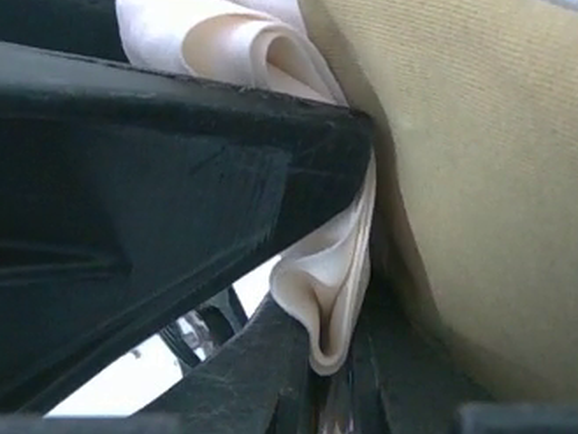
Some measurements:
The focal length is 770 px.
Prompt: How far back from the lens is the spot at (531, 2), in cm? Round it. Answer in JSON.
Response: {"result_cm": 8}

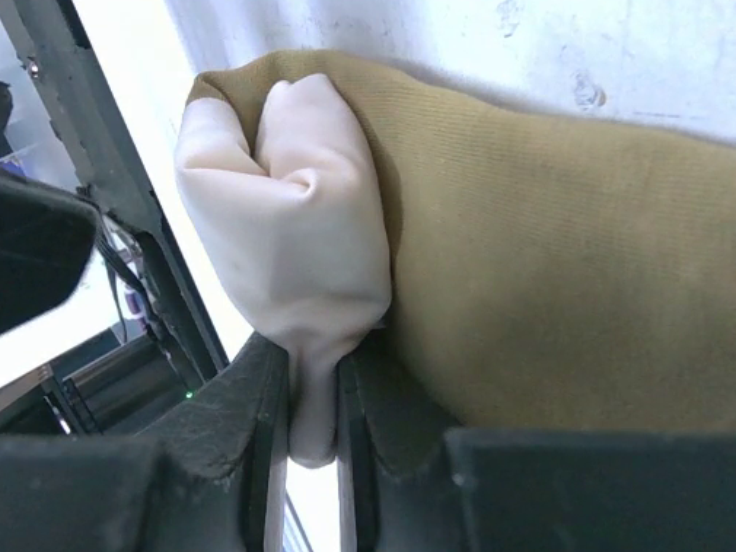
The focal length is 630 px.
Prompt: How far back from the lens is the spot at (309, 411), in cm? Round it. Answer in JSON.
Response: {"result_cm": 12}

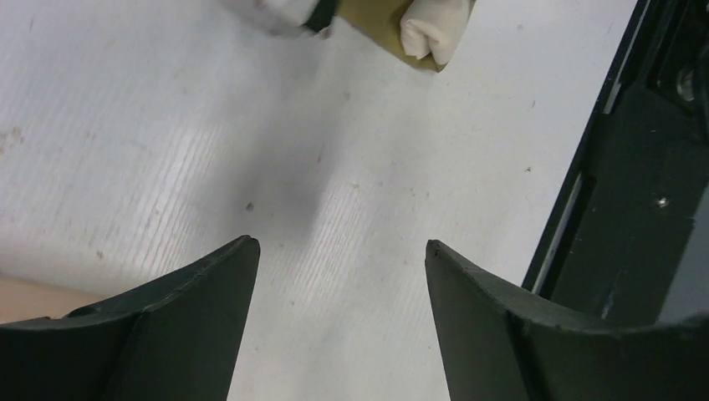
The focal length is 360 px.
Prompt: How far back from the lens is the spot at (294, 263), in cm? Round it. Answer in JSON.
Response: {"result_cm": 24}

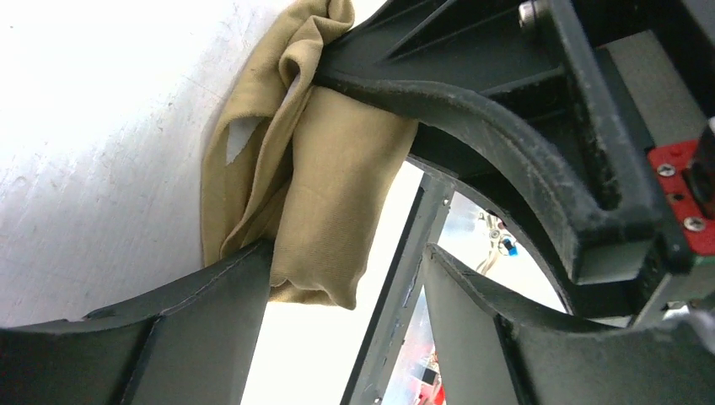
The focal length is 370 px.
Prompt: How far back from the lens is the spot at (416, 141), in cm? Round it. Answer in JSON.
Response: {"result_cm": 13}

